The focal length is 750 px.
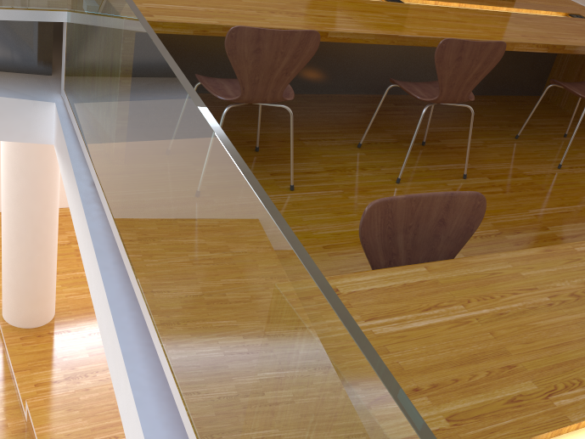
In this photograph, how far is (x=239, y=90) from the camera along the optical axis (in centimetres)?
308

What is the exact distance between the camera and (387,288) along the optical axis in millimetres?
1616

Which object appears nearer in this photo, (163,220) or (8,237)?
(163,220)

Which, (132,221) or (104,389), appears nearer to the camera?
(132,221)

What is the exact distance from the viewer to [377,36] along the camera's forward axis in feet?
11.0

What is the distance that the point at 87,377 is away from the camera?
241 inches

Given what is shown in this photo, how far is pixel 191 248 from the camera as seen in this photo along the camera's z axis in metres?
1.92

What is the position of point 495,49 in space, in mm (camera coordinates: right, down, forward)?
(900, -752, 3324)

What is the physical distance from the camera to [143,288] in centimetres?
241

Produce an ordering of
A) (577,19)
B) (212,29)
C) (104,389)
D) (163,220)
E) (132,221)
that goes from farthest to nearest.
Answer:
(104,389)
(577,19)
(212,29)
(132,221)
(163,220)

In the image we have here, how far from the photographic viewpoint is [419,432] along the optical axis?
102 centimetres

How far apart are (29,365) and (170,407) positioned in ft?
13.7

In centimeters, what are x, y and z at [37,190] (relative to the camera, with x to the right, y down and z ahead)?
(-194, -22, 586)

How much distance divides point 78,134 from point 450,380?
7.90 feet

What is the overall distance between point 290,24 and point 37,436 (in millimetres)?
3646

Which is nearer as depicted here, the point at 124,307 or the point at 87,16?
the point at 124,307

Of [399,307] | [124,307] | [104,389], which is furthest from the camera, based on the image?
[104,389]

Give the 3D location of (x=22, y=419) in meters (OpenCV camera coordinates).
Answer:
(-2.03, 1.51, 5.72)

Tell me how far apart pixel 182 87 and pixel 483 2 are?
118 inches

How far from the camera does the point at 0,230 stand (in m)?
7.65

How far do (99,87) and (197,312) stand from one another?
4.32 ft

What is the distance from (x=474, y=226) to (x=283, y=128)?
195 centimetres

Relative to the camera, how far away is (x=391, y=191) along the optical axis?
341 cm
